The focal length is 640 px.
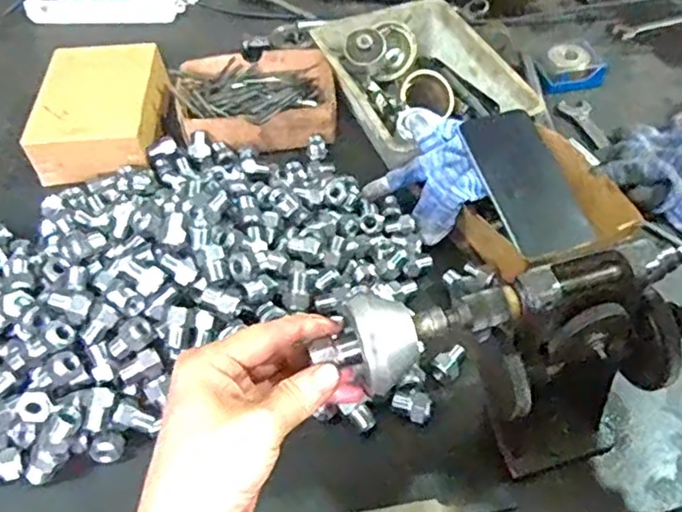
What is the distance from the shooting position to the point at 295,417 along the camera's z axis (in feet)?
1.009

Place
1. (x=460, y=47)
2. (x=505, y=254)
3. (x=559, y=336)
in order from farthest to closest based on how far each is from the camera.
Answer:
(x=460, y=47), (x=505, y=254), (x=559, y=336)

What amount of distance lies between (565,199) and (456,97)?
0.587ft

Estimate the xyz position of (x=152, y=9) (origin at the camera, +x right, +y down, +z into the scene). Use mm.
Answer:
(-268, -350, 908)

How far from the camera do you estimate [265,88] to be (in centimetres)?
74.1

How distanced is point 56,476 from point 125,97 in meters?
0.401

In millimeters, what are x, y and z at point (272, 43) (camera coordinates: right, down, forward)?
(-88, -274, 818)

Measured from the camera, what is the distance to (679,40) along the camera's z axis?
839 millimetres

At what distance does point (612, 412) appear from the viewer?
0.483 metres

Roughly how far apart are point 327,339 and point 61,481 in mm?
251

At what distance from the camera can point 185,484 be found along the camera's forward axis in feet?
0.922

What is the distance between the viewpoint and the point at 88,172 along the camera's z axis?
0.668 metres

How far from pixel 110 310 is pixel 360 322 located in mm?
232

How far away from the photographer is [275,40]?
821mm

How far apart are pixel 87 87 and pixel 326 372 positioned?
51.5cm

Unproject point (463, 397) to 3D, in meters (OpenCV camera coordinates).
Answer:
(0.095, 0.109, 0.489)

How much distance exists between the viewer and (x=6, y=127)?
752 mm

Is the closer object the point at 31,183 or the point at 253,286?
the point at 253,286

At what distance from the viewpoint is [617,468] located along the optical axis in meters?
0.459

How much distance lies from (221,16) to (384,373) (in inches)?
29.07

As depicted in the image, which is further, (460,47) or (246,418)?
(460,47)

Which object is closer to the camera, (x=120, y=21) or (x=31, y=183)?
(x=31, y=183)

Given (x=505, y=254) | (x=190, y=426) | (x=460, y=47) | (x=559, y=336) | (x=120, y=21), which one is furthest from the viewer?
(x=120, y=21)
